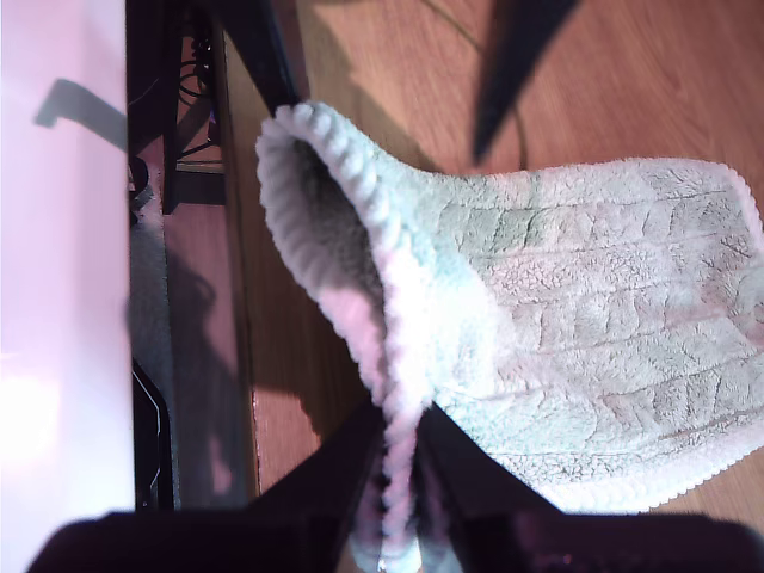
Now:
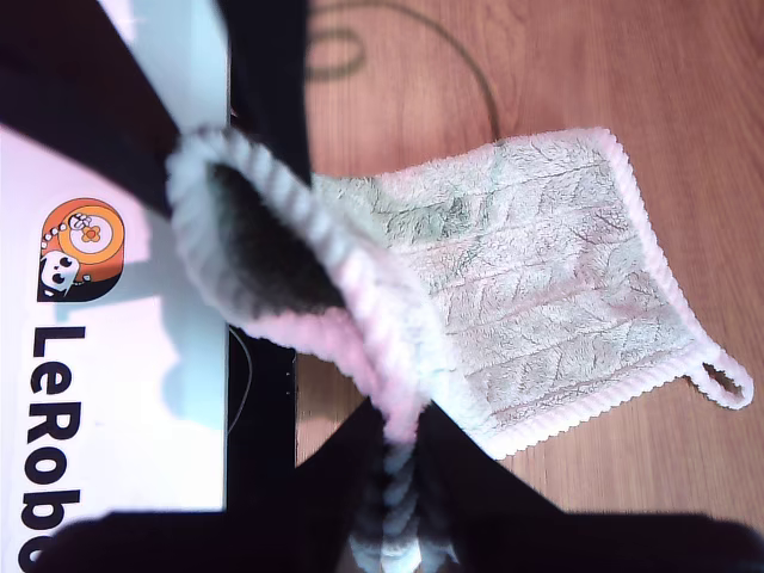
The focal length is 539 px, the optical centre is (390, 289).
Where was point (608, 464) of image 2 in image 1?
hidden
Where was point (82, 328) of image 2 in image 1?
out of view
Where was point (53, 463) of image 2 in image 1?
out of view
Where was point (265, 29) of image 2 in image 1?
moved
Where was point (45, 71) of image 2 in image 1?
moved
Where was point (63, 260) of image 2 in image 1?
out of view
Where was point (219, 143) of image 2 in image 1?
moved
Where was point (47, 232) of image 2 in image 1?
out of view
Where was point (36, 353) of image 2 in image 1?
out of view
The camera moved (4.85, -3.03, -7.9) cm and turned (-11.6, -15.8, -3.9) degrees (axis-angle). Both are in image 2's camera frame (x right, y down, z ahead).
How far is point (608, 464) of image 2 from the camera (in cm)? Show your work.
Same point in image 1: hidden, so can't triangulate
Estimated depth ≈ 26.7 cm
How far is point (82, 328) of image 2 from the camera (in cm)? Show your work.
Same point in image 1: out of view, so can't triangulate
Estimated depth ≈ 24.0 cm
